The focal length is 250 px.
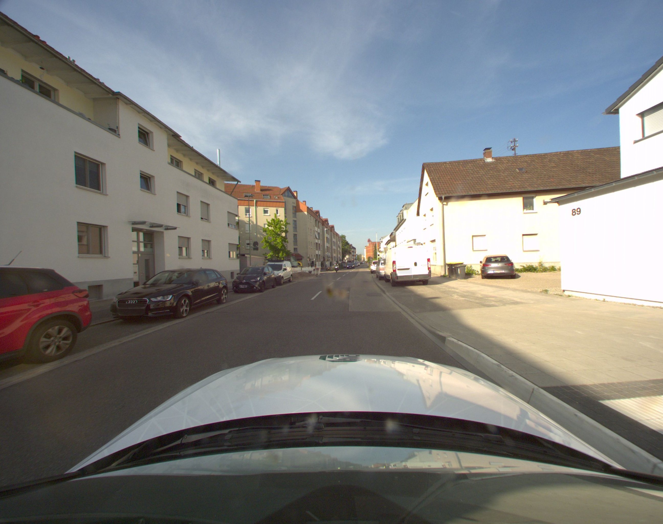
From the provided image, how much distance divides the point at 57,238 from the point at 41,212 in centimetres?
96

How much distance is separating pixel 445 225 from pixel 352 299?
1248cm

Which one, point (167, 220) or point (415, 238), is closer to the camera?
point (167, 220)

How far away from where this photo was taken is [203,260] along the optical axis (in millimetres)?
17794

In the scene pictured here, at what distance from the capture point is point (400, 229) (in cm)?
4337

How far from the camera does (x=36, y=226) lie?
849cm

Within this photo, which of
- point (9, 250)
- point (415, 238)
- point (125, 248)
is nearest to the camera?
point (9, 250)

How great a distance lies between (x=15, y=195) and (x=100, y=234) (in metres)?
3.01

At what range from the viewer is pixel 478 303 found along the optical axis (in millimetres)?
7817

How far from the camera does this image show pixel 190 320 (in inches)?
264

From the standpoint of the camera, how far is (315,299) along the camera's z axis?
1019 cm

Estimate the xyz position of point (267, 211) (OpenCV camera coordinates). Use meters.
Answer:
(-12.40, -8.75, 44.64)

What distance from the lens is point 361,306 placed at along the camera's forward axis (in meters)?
8.58

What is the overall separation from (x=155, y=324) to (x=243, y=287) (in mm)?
6833

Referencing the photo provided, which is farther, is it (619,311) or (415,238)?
(415,238)

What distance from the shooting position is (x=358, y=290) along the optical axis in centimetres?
1348

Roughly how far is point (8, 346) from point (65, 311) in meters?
0.80

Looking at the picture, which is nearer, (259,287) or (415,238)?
(259,287)

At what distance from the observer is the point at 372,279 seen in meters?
21.2

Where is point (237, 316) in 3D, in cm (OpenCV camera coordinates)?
(-281, 158, 709)

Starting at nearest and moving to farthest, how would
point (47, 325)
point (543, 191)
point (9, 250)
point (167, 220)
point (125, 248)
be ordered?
point (47, 325) < point (9, 250) < point (125, 248) < point (167, 220) < point (543, 191)

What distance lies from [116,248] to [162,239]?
2.93m

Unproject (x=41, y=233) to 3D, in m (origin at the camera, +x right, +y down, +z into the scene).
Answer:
(-10.24, -0.91, 8.61)
